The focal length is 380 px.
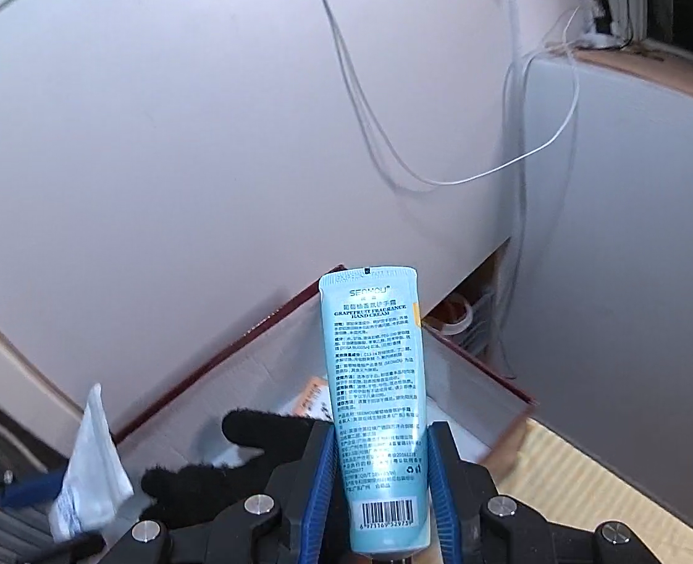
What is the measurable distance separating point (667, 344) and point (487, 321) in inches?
14.95

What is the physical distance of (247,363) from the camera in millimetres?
292

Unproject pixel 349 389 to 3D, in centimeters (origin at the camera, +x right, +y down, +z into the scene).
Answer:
(0.1, 3.4, 11.9)

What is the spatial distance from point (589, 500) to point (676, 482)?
0.67 m

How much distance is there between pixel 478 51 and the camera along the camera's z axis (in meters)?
0.38

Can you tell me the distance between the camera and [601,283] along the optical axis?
0.52m

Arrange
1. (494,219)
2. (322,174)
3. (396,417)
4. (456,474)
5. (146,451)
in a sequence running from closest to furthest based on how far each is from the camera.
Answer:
1. (456,474)
2. (396,417)
3. (146,451)
4. (322,174)
5. (494,219)

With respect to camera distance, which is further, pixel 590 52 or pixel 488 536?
pixel 590 52

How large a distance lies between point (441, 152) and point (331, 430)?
37.9cm

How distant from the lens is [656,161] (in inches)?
13.68

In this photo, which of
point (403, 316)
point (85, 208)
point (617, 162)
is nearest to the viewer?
point (403, 316)

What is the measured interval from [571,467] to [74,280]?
0.39 m

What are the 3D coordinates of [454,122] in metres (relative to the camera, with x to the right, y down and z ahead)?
(0.121, -0.189, 0.405)

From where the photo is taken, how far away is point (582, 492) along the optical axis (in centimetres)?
21.1

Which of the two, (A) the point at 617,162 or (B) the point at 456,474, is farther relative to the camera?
(A) the point at 617,162

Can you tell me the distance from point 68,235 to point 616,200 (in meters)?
0.60

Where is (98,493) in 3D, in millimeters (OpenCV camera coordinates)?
(-126, 96, 136)

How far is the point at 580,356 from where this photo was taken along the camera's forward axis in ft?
2.06

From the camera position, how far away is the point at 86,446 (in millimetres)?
152

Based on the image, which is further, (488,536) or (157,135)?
(157,135)

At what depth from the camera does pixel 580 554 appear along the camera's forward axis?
0.05m

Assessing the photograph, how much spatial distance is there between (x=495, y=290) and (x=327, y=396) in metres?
0.54

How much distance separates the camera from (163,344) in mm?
284
